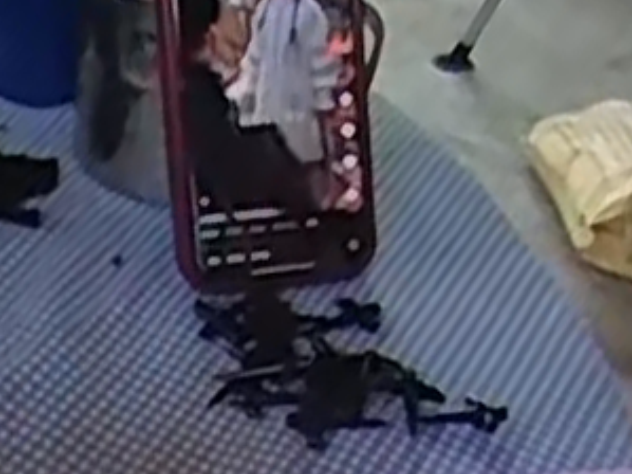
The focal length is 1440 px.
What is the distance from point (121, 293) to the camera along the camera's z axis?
20.12 inches

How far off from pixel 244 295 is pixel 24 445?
0.108 meters

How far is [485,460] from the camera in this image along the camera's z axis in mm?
457

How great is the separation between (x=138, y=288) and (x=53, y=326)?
0.124 feet

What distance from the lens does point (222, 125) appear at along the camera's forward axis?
52.1cm

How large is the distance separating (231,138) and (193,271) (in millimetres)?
50

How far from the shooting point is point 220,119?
521mm

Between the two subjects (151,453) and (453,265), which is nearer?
(151,453)

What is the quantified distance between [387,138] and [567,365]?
0.170 meters

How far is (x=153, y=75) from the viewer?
53.5 centimetres

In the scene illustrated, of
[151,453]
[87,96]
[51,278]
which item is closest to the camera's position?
[151,453]

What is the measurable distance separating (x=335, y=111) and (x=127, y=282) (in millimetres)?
99

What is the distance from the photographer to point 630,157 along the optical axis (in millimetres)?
2242

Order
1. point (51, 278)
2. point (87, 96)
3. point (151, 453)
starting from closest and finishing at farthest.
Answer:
point (151, 453) → point (51, 278) → point (87, 96)

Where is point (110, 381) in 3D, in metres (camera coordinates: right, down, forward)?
(-0.068, 0.048, 0.472)

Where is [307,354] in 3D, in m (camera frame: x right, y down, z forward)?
(-0.003, 0.039, 0.484)

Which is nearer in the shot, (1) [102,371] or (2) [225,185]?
(1) [102,371]

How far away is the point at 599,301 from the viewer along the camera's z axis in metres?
2.212

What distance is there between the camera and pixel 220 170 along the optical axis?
521 mm

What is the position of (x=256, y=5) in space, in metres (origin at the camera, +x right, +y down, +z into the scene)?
(-0.021, -0.083, 0.521)

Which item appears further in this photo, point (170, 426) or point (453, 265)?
point (453, 265)

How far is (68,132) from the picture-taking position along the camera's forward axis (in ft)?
1.986

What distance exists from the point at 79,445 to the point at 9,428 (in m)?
0.023
